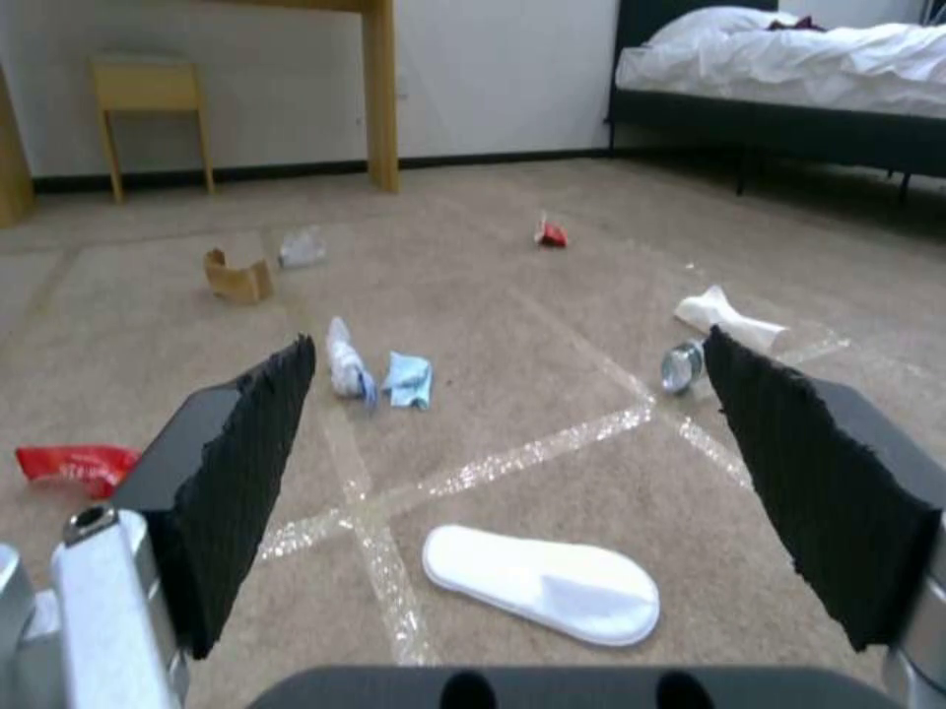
**Question:** teleop here, will the white slipper seen at (586, 592) fit between the pads at 6 cm open?
**Answer:** No.

**Question:** Report the longest visible dimension of the white slipper seen at (586, 592). A rough figure will do.
**Answer:** 27 cm.

**Question:** What is the distance between the camera and the white slipper seen at (586, 592)? A rough figure will do.
**Answer:** 53 cm.

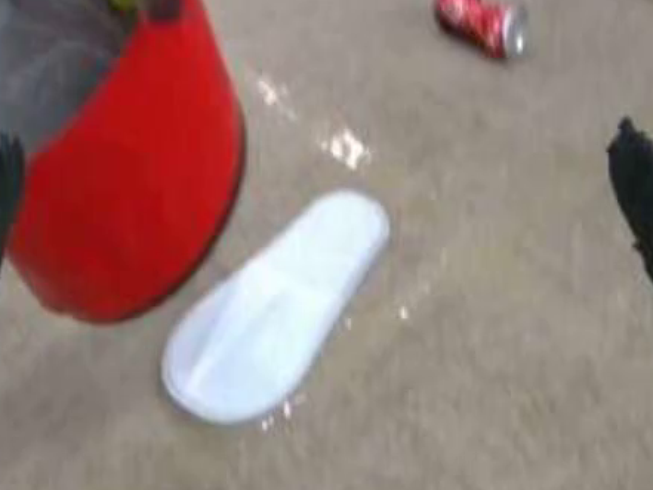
**Question:** What is the distance between the camera and the white slipper seen at (245, 347)? A rough figure will do.
**Answer:** 59 cm.

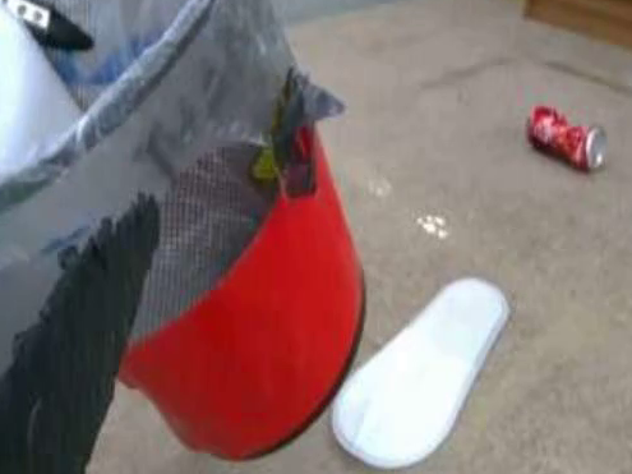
**Question:** What is the distance between the camera and the trash bin seen at (199, 118)? A rough figure will do.
**Answer:** 31 cm.

